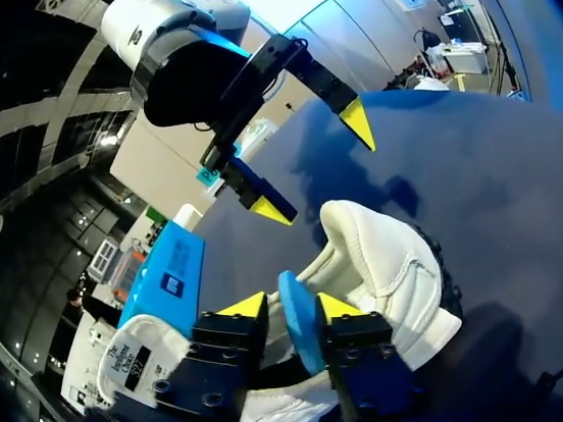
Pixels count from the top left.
Which is closest to the camera between pixel 379,185 and pixel 147,214?
pixel 379,185

Verify: pixel 241,352 has smaller depth from the camera than pixel 301,218.
yep

Report the point-to-point distance between pixel 445,234 and pixel 147,214. I need it in centimeters.
663.5

What is the depth value of pixel 123,296 (centimeters)?
220.6

What's the front-to-back distance from pixel 445,234 to pixel 141,256, relative to the camera (centimeters)?
254.4

How far are pixel 301,218 and pixel 141,256 from each other (centimeters)?
324.9

what's the real distance pixel 241,352 to pixel 379,185
I need it in centimeters.
24.4

